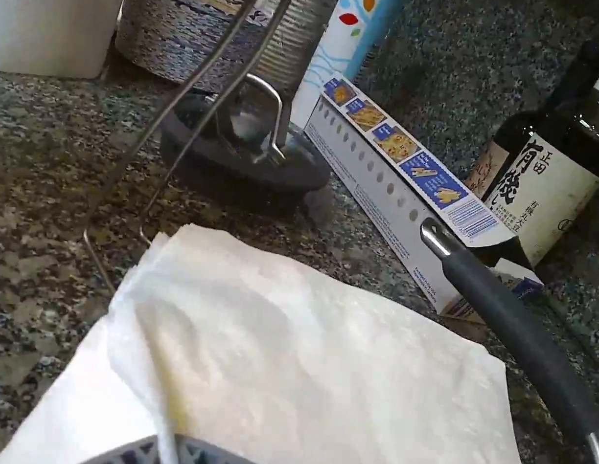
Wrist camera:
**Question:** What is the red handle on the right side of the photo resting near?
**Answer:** The handle is black, not red; it's by a box

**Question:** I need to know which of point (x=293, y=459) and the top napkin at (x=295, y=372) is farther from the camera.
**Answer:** The top napkin at (x=295, y=372) is further.

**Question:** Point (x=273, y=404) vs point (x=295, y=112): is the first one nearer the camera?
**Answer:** yes

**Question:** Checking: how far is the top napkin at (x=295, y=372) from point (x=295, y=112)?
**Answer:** My estimate is 19.5 inches.

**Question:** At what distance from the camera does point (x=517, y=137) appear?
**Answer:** 18.5 inches or so.

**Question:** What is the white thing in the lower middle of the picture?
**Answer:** A paper towel or napkin

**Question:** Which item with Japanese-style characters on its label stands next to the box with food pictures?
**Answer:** Bottle

